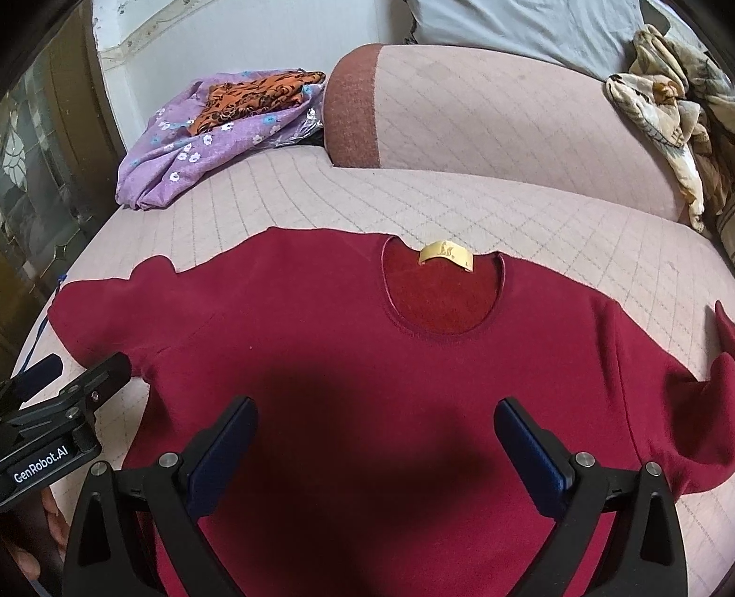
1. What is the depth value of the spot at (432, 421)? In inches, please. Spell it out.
six inches
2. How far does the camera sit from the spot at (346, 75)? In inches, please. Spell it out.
fifteen inches
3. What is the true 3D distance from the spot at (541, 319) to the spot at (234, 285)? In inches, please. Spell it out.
nine inches
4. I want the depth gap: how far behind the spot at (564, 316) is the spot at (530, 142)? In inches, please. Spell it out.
six inches
